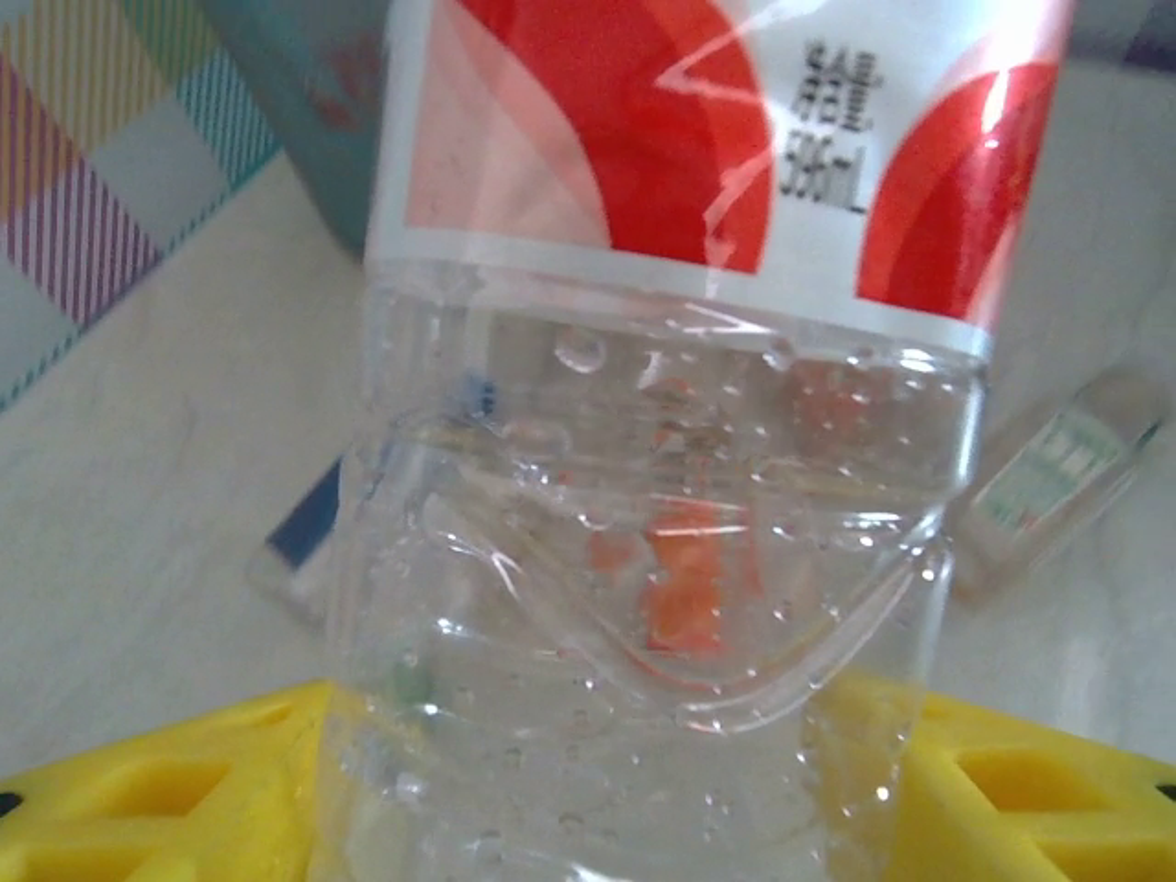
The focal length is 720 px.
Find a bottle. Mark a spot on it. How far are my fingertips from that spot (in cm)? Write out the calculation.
Where the fingertips would meet: at (583, 716), depth ≈ 9.3 cm
Bottle: at (1055, 467), depth ≈ 33.2 cm
Forward = object depth - fingertip depth = 33.2 - 9.3 = 23.9 cm
Right of the fingertips ≈ 22.1 cm
Down from the fingertips ≈ -2.4 cm
Distance = √(forward² + right² + down²) = √(23.9² + 22.1² + (-2.4)²) = 32.6 cm
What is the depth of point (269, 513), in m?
0.431
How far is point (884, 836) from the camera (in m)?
0.071
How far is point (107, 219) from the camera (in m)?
0.542
